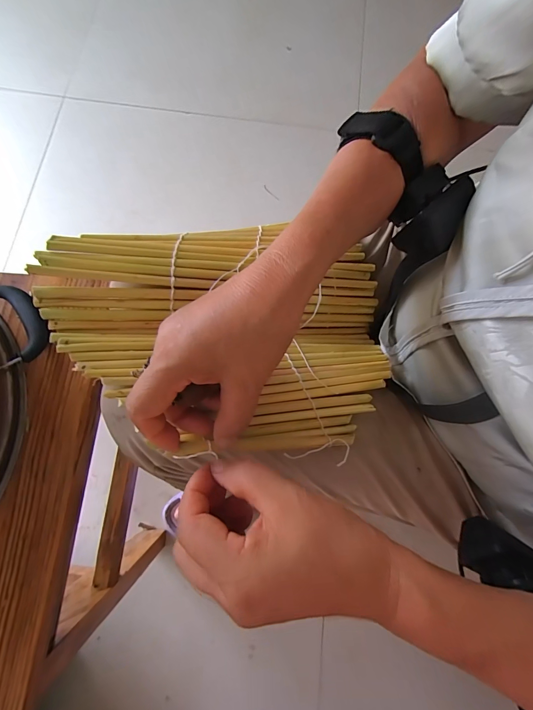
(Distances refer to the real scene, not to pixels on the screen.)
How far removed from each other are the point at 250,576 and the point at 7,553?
244 mm

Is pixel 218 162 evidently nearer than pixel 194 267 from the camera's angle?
No

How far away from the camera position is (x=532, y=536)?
0.26 metres

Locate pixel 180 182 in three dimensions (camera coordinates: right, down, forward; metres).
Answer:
(-0.223, -0.447, 0.857)

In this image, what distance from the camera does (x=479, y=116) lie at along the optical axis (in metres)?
0.23

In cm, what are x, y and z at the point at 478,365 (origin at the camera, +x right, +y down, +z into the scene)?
(13.2, 0.6, 21.2)

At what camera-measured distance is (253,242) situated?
0.978 ft

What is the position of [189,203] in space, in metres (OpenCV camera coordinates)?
(-0.203, -0.400, 0.874)

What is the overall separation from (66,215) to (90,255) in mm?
710

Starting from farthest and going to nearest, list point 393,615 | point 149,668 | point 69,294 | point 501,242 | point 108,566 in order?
point 149,668 → point 108,566 → point 69,294 → point 501,242 → point 393,615

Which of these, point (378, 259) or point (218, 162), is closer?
point (378, 259)

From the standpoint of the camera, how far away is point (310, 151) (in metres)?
0.90

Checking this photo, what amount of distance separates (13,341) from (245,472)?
0.27m

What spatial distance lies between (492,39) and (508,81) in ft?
0.08

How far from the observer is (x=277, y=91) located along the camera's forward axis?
1.20m

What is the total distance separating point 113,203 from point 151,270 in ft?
2.34

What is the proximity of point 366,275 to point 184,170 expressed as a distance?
29.74 inches

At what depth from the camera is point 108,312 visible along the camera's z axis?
269mm

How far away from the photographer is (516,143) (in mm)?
192

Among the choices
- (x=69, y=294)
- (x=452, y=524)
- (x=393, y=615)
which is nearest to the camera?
(x=393, y=615)

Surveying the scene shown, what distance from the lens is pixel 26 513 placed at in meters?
0.28

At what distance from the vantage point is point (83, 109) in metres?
0.94

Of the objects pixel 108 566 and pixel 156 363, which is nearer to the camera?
pixel 156 363
